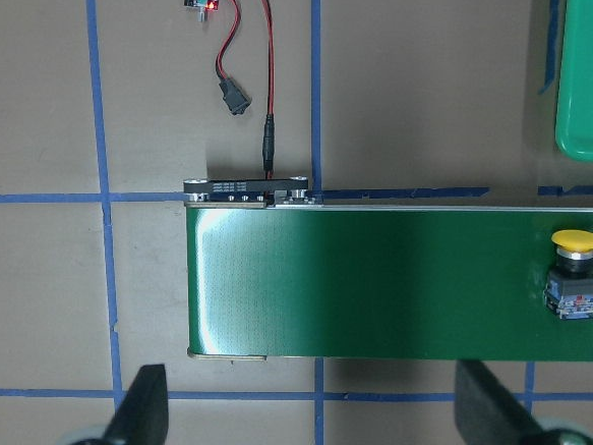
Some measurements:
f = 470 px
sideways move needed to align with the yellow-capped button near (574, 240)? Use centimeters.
26.5 cm to the right
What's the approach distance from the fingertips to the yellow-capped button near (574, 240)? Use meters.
0.276 m
